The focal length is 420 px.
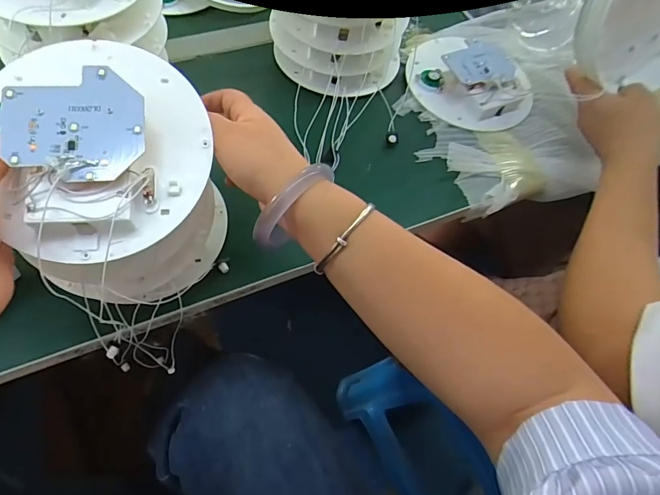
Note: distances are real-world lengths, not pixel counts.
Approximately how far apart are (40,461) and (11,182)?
0.850m

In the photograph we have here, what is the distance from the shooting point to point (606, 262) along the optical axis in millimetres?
349

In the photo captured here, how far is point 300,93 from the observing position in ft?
1.495

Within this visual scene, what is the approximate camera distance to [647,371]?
287 millimetres

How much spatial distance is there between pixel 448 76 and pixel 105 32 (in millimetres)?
363

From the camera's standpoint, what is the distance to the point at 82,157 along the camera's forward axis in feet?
0.751

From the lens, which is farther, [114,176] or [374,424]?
[374,424]

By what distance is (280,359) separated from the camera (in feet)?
3.617

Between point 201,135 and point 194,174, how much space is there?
0.029 metres

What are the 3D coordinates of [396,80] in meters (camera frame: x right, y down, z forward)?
(0.076, -0.196, 0.504)

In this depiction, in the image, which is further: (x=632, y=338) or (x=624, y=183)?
(x=624, y=183)

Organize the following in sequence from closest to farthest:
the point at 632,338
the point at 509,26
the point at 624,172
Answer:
the point at 632,338 → the point at 624,172 → the point at 509,26

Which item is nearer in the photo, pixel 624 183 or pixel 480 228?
pixel 624 183

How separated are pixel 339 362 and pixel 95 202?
2.973 feet

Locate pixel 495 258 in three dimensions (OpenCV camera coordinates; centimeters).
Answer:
(28.8, 1.9, 77.2)

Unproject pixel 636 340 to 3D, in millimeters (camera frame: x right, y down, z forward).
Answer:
(208, 64, 309)

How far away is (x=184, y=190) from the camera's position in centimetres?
26.3

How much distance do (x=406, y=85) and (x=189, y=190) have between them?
1.096 ft

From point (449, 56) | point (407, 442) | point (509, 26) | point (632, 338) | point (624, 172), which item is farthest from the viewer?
point (407, 442)

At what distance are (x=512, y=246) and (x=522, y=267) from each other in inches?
1.52

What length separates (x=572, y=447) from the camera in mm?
213

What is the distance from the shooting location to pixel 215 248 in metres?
0.369

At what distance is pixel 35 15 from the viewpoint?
301mm
